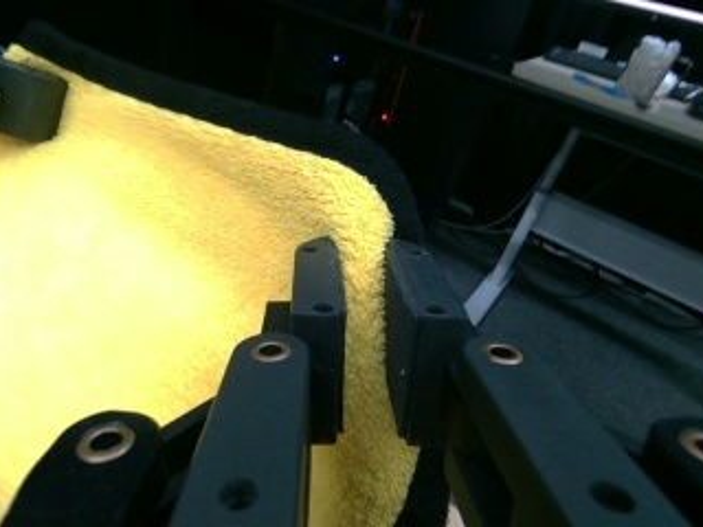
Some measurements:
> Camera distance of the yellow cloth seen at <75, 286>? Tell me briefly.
It's roughly 0.13 m from the lens.
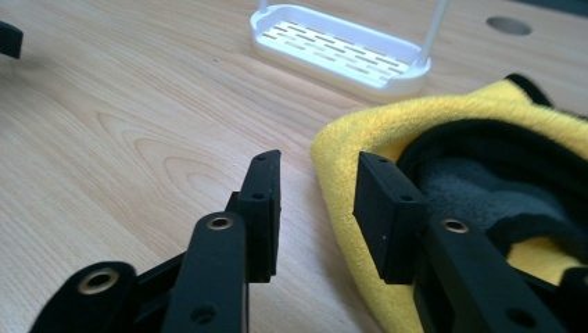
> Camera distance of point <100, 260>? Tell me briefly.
It's roughly 0.15 m from the lens.
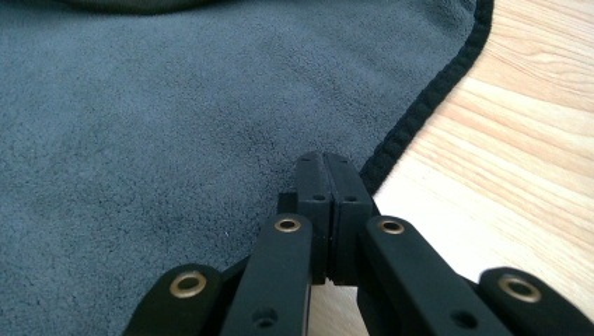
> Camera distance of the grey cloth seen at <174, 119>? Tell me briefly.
It's roughly 0.11 m from the lens.
